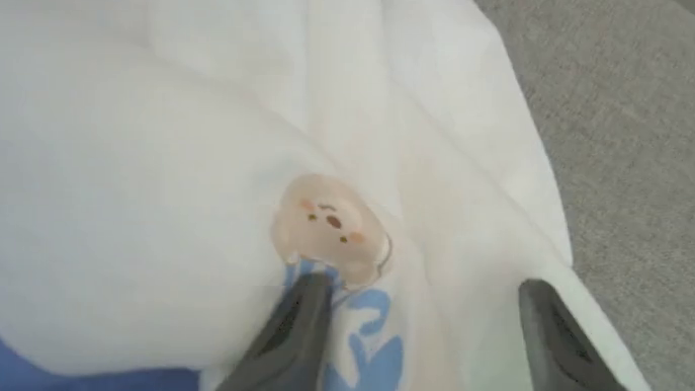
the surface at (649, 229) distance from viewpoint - 12cm.
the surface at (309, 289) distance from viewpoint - 10cm.
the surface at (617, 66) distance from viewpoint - 14cm.
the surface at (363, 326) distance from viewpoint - 10cm.
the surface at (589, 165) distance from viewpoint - 13cm.
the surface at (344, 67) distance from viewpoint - 12cm.
